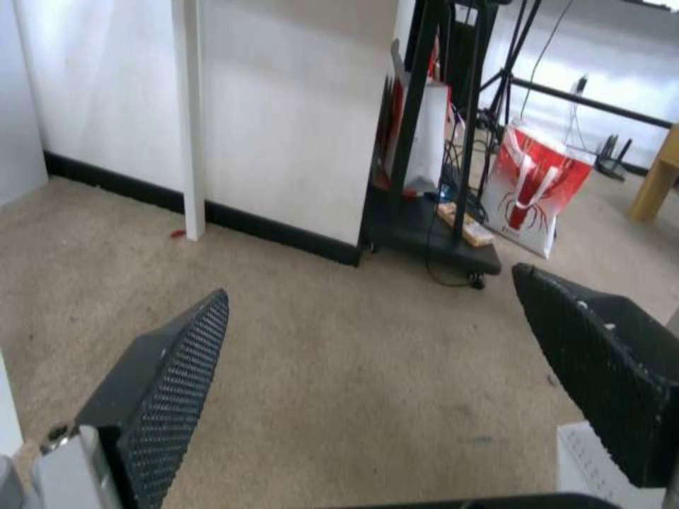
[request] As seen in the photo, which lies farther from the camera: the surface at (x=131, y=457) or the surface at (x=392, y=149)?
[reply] the surface at (x=392, y=149)
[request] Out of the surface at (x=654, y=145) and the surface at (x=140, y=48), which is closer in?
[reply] the surface at (x=140, y=48)
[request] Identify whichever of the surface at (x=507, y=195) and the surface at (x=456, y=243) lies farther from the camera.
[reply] the surface at (x=507, y=195)
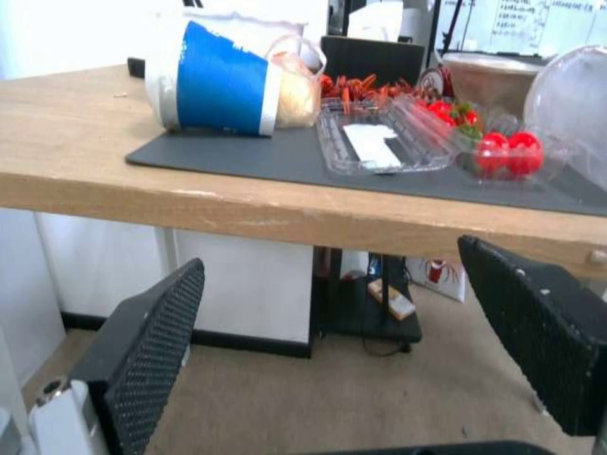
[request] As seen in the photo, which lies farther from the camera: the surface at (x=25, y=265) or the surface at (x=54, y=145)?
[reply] the surface at (x=25, y=265)
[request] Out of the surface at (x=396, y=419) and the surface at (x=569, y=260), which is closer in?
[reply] the surface at (x=569, y=260)
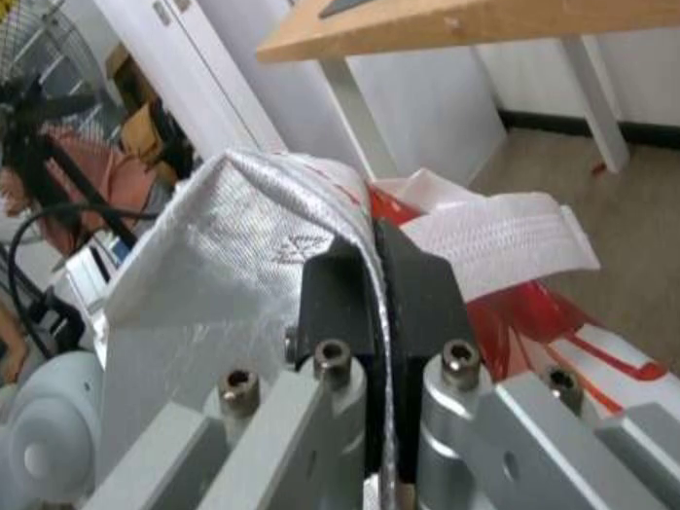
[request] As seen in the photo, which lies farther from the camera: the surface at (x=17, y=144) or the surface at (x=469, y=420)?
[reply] the surface at (x=17, y=144)
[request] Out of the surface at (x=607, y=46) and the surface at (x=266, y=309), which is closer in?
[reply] the surface at (x=266, y=309)
